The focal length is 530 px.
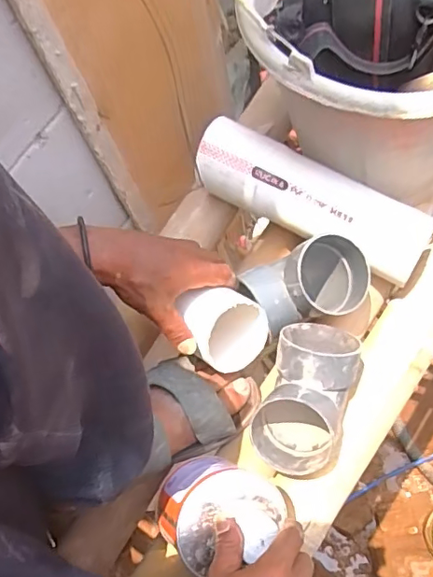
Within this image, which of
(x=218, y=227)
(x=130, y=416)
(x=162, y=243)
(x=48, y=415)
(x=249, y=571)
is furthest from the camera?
(x=218, y=227)

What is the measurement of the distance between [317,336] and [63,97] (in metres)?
0.338

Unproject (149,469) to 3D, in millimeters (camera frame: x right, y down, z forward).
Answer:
(-66, 183, 515)

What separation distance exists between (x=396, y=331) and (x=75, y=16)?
0.432 m

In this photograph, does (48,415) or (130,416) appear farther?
(130,416)

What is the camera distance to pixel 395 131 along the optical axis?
505 millimetres

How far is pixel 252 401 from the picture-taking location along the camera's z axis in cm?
55.0

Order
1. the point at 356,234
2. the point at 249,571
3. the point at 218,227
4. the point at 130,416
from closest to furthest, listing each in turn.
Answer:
the point at 249,571
the point at 130,416
the point at 356,234
the point at 218,227

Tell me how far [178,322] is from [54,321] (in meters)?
0.232

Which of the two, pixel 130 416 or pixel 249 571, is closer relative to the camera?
pixel 249 571

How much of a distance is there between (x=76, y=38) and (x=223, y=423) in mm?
392

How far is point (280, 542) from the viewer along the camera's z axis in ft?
1.203

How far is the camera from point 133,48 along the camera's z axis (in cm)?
65.1

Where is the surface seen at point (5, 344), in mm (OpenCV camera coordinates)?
(-83, 26, 228)

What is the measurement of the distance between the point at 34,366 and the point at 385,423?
40.6cm

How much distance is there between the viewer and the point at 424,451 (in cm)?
262.6

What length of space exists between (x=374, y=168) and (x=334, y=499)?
1.143 ft

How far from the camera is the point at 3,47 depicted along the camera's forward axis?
533 millimetres

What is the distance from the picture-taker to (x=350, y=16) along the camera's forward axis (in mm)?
501

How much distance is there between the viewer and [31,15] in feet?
1.732

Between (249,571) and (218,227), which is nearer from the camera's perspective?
(249,571)

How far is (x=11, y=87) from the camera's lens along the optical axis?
55.5 centimetres

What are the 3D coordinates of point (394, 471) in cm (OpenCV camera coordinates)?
(96.8, 99.7, 263.5)
